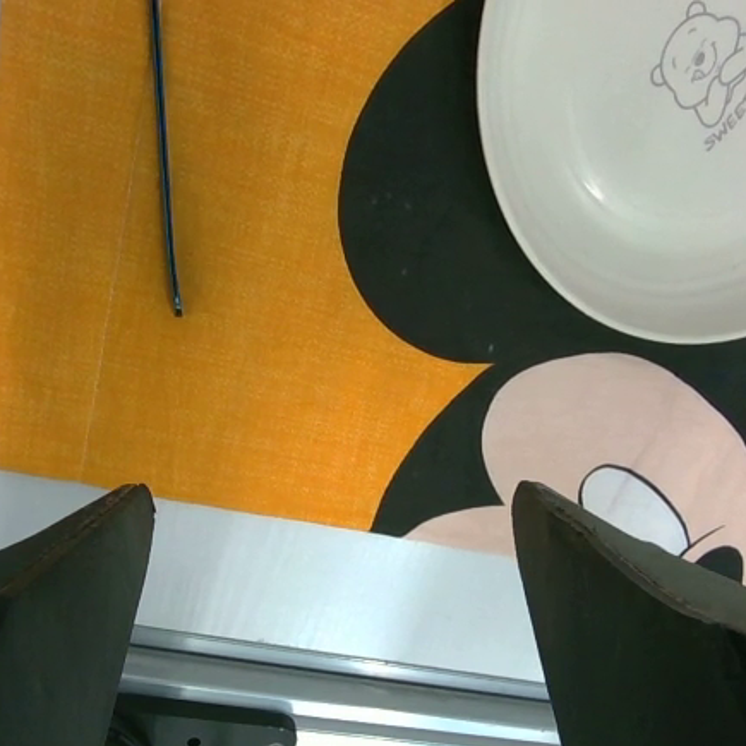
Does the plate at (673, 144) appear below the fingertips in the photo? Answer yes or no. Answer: no
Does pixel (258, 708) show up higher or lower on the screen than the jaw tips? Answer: lower
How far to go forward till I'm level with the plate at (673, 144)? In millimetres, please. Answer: 161 mm
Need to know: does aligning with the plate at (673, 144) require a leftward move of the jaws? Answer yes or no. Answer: no
